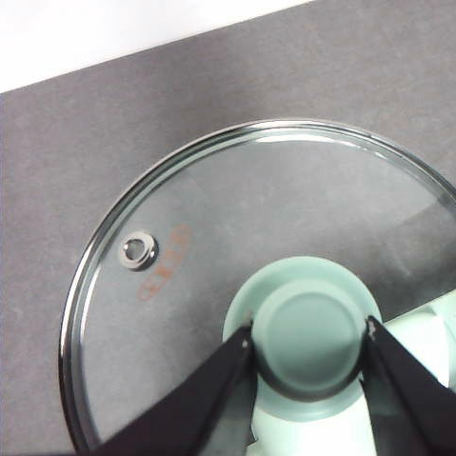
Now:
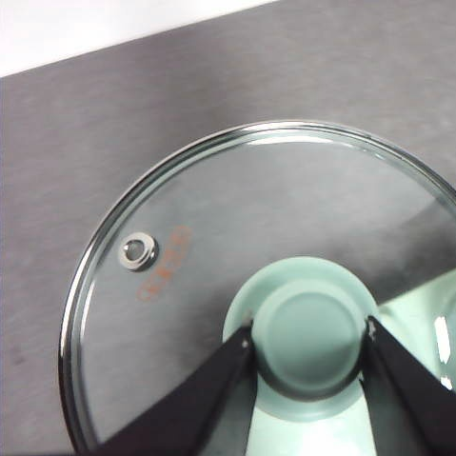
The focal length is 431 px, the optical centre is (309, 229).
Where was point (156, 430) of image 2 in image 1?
on the gripper
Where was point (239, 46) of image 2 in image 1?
[273, 47]
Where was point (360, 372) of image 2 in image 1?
on the gripper
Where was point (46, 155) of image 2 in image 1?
[86, 155]
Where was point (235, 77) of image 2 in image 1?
[270, 78]
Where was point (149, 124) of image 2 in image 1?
[186, 124]
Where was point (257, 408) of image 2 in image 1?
moved
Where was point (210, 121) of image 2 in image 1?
[246, 121]
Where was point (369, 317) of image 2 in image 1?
on the gripper
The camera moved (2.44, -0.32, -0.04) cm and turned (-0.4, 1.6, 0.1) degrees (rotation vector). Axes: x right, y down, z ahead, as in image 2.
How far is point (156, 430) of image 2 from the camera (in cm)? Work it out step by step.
Match in image 1: it moves with the camera, so can't triangulate
Depth ~ 7.2 cm
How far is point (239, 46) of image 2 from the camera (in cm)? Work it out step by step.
Match in image 1: (273, 47)
Lens distortion: small
With the camera's turn undone = (273, 47) rotated by (0.4, -1.6, -0.1) degrees = (260, 43)
Disparity in x = 260 - 239 = 21 px
Pixels from centre = 260 - 309 = -49 px
Depth = (focal length * move right - pixels from centre * move ahead) / disparity = (431 * 2.44 - (-49) * (-0.04)) / 21 = (1051.64 - 1.96) / 21 = 1049.68 / 21 = 50.0 cm
